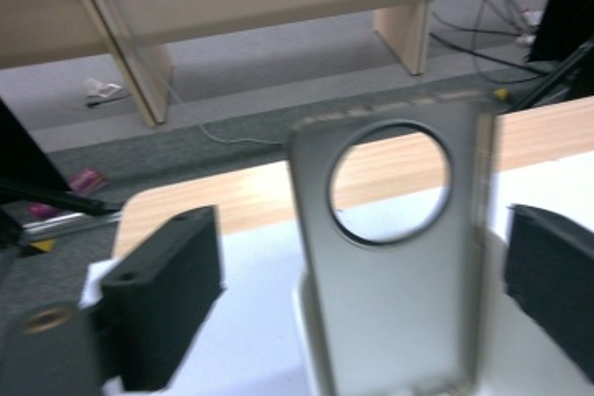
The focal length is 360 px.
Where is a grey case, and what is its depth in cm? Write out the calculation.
Location: (396, 287)
Opposite edges: (309, 269), (482, 241)
Size in pixels = √((482 − 309)² + (269 − 241)²) = 175 px
Actual size ≈ 7.3 cm
Distance = focal length × actual size ÷ size in pixels = 360 × 7.3 ÷ 175 = 15.0 cm
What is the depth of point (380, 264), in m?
0.143
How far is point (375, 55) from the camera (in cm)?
185.3
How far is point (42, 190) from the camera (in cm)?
105.1
